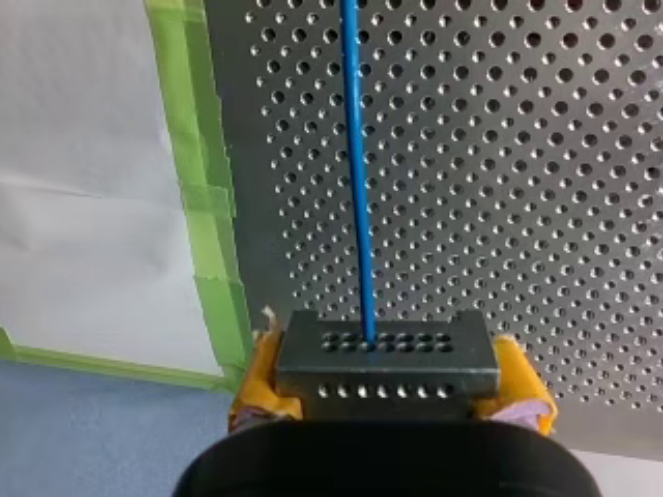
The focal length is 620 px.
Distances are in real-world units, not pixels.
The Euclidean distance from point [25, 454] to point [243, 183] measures 0.539 meters.
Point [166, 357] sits 0.626 meters from the camera.
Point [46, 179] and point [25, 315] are 0.185 meters apart.
